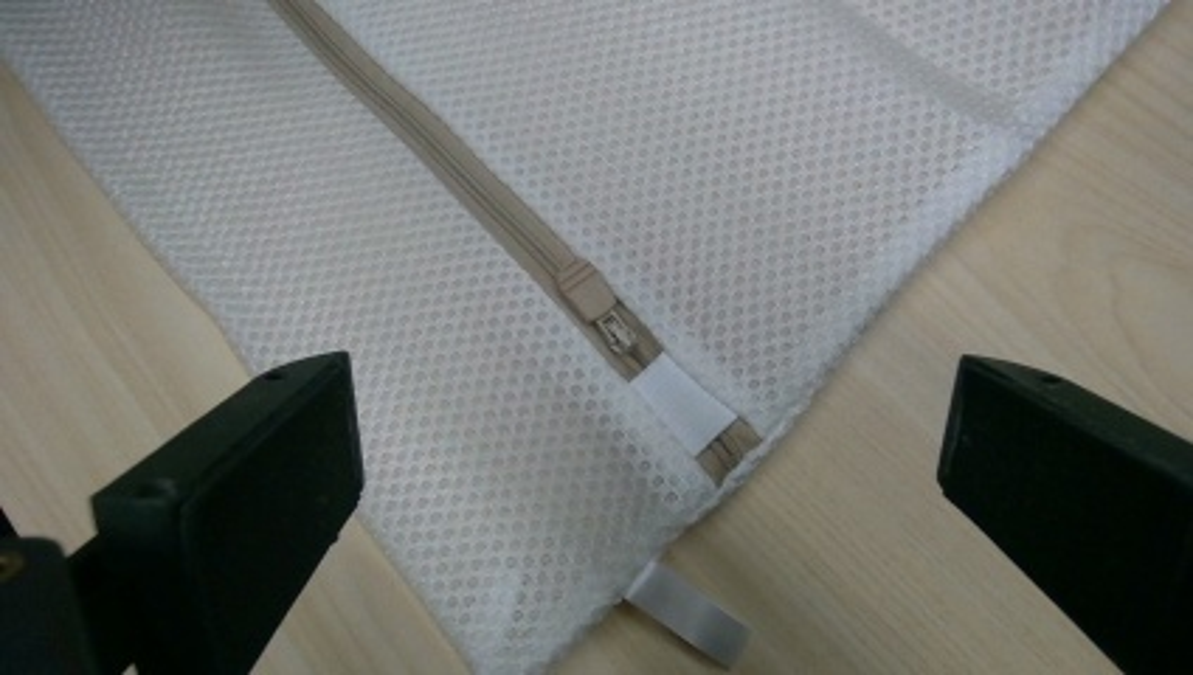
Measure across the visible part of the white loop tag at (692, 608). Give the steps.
True span ≈ 1.1 cm
Opposite edges: (676, 633), (703, 594)
Span in the image = √((703 − 676)² + (633 − 594)²) = 47 px
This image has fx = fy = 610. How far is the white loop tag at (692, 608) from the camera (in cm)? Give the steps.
Depth = focal length × true span / span in the image = 610 × 1.1 / 47 = 14.3 cm
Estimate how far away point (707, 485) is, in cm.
15.2
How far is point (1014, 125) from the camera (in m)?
0.17
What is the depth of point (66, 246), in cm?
18.2
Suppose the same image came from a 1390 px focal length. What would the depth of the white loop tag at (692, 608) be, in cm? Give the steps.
Depth = focal length × true span / span in the image = 1390 × 1.1 / 47 = 32.5 cm
